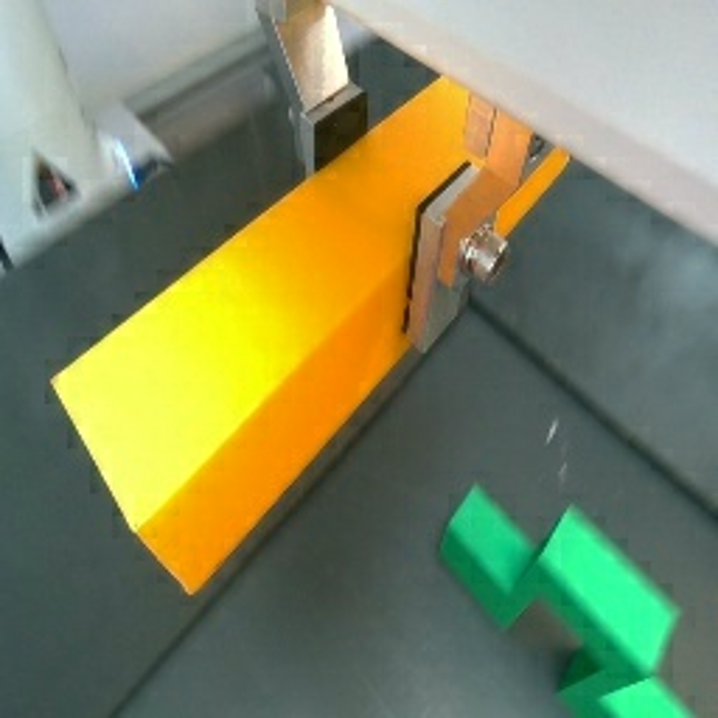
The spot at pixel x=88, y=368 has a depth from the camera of 11 centimeters.
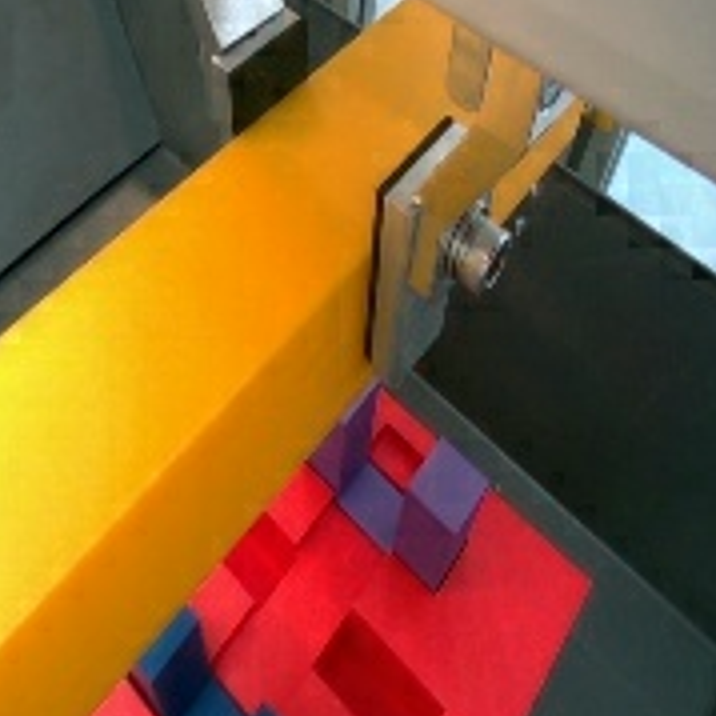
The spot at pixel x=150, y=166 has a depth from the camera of 56 centimeters.
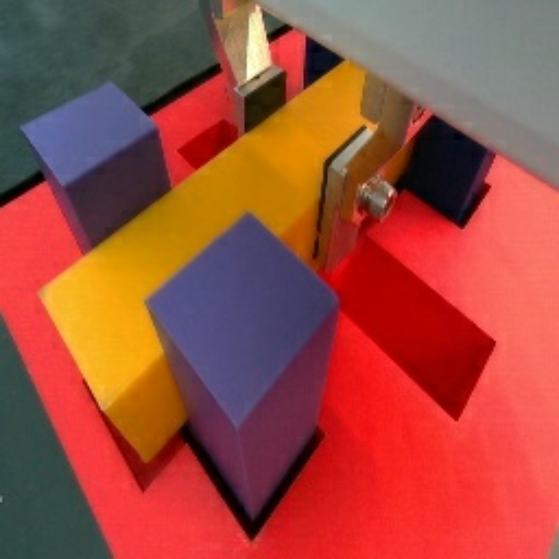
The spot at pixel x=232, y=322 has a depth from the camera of 7 centimeters.
